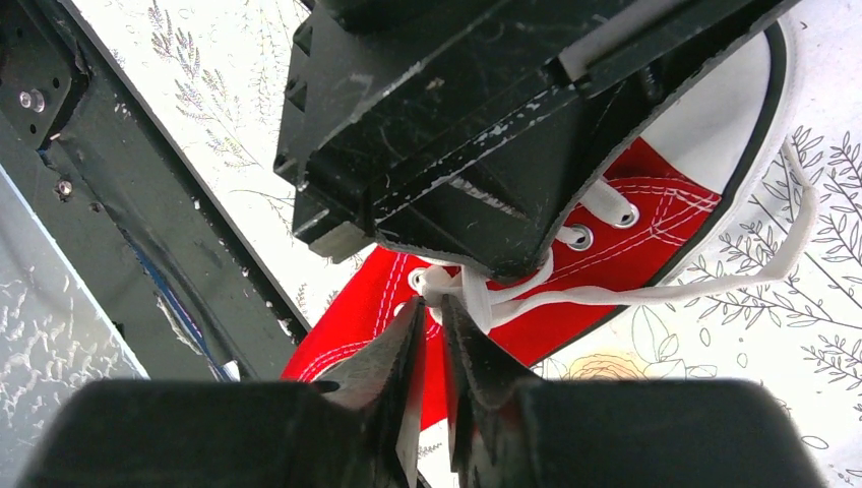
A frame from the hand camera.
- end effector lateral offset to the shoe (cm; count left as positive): -7.1
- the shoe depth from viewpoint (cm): 13.3
